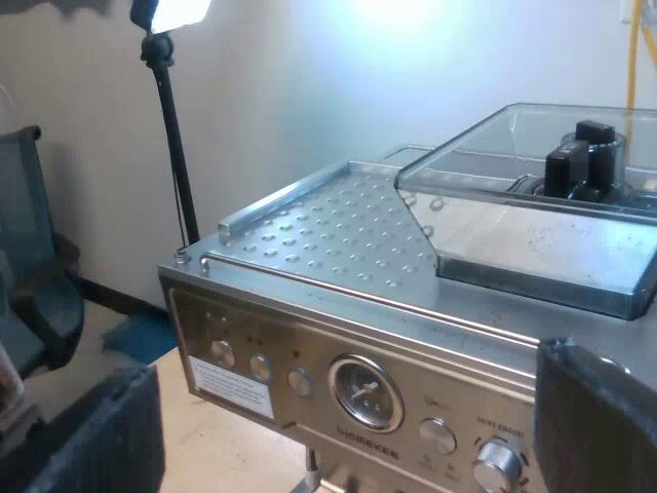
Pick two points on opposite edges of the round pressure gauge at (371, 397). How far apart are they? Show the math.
True size ≈ 4.6 cm
Opposite edges: (334, 360), (399, 425)
Size in pixels = sqrt((399 - 334)^2 + (425 - 360)^2) = 92 px
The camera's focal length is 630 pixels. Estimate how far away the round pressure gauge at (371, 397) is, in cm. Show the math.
Distance from the camera = focal length * true size / size in pixels = 630 * 4.6 / 92 = 31.5 cm
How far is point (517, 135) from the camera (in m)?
0.43
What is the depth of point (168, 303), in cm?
39.8
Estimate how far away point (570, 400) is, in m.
0.09
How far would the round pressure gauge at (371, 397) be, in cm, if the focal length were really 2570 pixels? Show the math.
Distance from the camera = focal length * true size / size in pixels = 2570 * 4.6 / 92 = 128.5 cm
